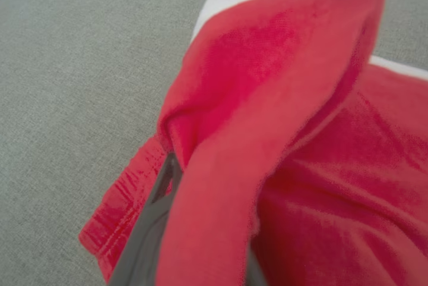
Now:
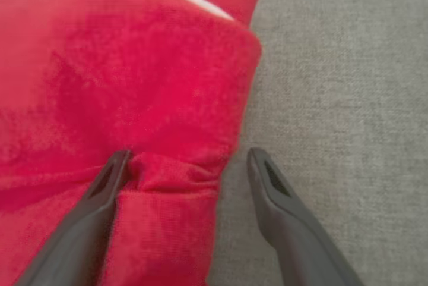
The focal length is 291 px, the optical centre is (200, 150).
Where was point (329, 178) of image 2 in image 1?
out of view
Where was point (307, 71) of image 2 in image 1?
out of view
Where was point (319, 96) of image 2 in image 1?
out of view
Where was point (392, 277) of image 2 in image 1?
out of view
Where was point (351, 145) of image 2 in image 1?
out of view
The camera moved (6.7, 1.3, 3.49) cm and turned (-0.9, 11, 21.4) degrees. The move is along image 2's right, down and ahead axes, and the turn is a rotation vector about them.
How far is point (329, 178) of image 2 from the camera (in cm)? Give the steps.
Match in image 1: out of view, so can't triangulate
Depth by eye ≈ 10.1 cm
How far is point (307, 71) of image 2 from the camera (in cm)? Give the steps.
Match in image 1: out of view, so can't triangulate
Depth by eye ≈ 11.9 cm
